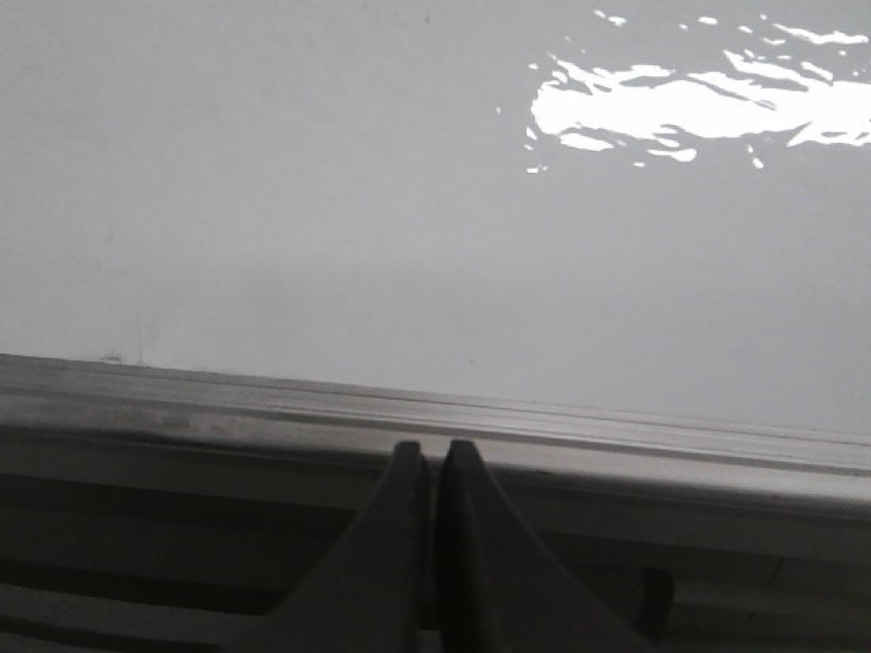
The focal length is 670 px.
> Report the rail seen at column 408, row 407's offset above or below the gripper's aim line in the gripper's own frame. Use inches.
It's 0.9 in down.
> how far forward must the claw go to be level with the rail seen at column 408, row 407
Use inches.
Around 2.6 in to go.
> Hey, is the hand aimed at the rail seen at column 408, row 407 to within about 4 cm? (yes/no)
Yes
